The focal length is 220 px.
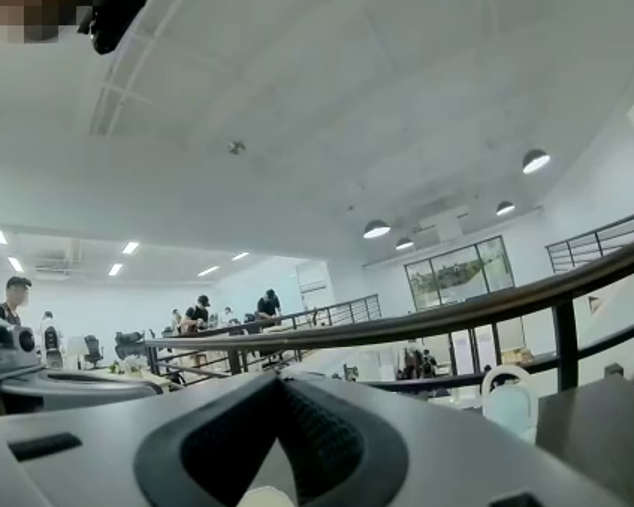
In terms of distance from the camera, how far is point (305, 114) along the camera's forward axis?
2.886 meters

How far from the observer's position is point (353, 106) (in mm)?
2945

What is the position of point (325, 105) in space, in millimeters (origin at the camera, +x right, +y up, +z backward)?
(168, 2032, -2823)

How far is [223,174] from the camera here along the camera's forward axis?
318.2 centimetres

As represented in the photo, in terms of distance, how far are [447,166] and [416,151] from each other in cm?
111.6

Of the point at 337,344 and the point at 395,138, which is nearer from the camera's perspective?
the point at 337,344

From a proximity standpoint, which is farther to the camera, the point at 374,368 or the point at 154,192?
the point at 374,368

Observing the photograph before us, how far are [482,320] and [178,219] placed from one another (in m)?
3.190

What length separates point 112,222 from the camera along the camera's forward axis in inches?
77.23

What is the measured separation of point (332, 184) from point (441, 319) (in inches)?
166.92

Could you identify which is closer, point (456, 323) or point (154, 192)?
point (456, 323)

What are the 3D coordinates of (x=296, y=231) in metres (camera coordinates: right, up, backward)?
(-0.398, 0.453, -4.499)

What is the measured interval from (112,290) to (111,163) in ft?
14.054

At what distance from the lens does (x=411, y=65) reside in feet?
7.821

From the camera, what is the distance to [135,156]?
2136 millimetres

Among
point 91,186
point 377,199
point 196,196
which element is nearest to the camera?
point 91,186

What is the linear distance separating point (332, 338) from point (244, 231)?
303.3 centimetres

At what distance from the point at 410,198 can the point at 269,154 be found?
3.821m

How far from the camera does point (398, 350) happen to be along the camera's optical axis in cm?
711.0

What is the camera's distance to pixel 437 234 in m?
5.847

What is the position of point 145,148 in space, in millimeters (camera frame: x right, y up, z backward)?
(-2142, 1385, -2236)

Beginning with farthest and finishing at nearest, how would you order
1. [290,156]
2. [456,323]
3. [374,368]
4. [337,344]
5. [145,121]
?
[374,368]
[290,156]
[145,121]
[337,344]
[456,323]

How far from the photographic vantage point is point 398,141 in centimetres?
373.8
